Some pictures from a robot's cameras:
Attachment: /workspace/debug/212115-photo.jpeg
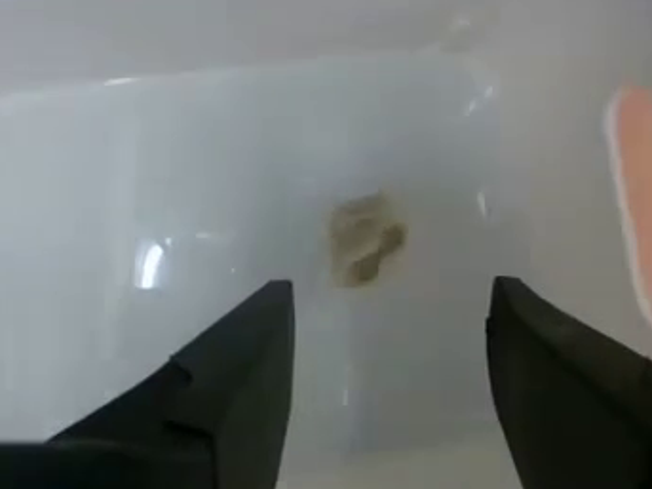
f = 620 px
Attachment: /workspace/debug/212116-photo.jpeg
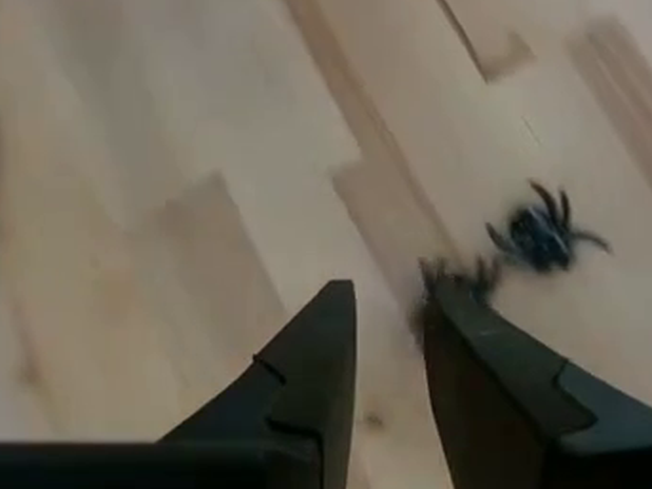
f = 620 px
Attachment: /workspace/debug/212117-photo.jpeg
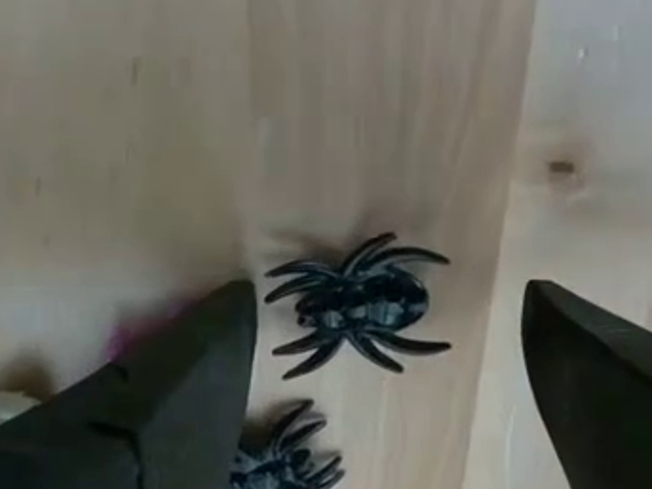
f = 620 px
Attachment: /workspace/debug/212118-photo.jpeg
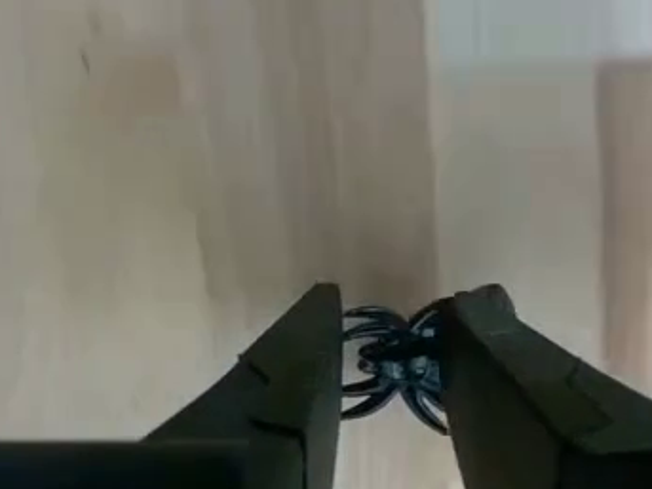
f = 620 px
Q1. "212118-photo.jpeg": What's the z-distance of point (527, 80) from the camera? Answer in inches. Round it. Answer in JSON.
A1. {"result_in": 4}

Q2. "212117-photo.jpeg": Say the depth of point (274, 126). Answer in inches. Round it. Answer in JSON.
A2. {"result_in": 4}

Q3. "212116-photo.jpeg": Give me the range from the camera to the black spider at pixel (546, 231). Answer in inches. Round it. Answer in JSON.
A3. {"result_in": 7}

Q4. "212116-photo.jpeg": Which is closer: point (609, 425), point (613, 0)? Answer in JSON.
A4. {"result": "point (609, 425)"}

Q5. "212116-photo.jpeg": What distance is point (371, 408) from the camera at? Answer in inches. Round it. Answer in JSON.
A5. {"result_in": 7}

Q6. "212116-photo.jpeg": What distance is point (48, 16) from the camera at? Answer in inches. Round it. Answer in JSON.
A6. {"result_in": 9}

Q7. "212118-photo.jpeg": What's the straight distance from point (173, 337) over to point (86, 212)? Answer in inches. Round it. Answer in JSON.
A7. {"result_in": 1}

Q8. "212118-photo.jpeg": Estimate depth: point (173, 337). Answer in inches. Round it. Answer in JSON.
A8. {"result_in": 5}

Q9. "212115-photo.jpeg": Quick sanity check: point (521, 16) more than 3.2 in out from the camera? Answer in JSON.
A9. {"result": true}

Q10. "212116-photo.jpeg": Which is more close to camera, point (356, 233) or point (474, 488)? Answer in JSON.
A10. {"result": "point (474, 488)"}

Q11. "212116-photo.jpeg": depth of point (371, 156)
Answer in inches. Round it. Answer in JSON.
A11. {"result_in": 8}

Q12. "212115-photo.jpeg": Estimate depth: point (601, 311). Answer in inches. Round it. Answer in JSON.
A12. {"result_in": 6}

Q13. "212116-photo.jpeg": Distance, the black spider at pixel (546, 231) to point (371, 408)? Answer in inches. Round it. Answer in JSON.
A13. {"result_in": 3}

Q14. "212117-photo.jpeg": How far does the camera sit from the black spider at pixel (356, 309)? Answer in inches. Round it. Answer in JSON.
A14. {"result_in": 4}

